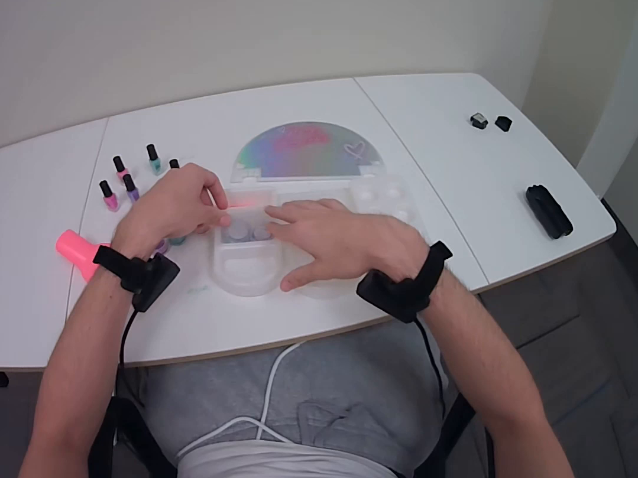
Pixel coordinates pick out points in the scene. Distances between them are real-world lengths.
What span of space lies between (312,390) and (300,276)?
0.162 m

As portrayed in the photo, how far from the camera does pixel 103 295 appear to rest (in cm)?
31.5

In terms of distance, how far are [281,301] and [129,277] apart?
194 mm

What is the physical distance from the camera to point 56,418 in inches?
10.24

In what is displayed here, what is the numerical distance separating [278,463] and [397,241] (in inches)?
10.81

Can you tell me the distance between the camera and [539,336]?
1.203 meters

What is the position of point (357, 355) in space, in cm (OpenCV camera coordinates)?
(5.7, 16.3, 49.4)

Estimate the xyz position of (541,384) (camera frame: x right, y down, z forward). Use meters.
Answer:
(0.753, 0.485, 0.975)

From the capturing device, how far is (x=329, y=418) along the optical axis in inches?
16.39

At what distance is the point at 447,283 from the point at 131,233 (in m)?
0.323

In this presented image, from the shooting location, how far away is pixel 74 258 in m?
0.441

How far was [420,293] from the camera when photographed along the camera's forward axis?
330mm

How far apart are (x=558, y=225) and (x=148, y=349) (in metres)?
0.671

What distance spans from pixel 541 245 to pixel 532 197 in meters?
0.097

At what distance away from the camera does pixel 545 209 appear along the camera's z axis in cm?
55.8

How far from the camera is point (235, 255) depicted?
18.57 inches

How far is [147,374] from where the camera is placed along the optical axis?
0.488m

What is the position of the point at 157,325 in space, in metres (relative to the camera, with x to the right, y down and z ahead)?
(-0.211, 0.119, 0.441)
